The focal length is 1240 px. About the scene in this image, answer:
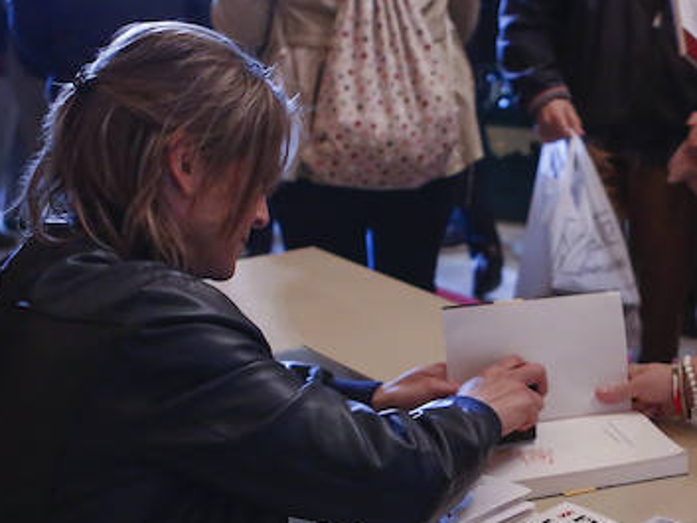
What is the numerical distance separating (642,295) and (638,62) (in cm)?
54

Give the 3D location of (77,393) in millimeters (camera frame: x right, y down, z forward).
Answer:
(-223, 113, 1088)

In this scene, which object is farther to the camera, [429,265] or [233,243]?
[429,265]

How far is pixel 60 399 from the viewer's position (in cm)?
109

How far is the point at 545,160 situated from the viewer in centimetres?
266

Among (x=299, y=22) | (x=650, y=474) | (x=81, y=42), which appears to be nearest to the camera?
(x=650, y=474)

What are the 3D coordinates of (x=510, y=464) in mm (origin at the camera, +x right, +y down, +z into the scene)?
(183, 232, 1391)

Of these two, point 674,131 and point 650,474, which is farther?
point 674,131

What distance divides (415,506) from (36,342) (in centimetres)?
36

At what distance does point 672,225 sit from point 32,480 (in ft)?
6.50

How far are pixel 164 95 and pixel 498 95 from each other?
326cm

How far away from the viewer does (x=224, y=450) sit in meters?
1.08

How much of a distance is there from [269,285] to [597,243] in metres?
0.75

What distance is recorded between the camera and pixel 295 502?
1.09m

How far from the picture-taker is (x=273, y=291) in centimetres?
217

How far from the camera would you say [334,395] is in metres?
1.14

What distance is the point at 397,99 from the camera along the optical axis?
8.32ft

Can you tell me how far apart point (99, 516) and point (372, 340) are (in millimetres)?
856

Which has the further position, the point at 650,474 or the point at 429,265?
the point at 429,265

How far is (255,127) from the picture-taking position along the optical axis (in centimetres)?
119

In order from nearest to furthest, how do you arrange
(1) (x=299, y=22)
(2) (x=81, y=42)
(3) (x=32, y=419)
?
(3) (x=32, y=419) → (1) (x=299, y=22) → (2) (x=81, y=42)

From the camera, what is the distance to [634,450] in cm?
141

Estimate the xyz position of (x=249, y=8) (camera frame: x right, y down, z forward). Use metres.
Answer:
(-0.19, -0.50, 2.58)
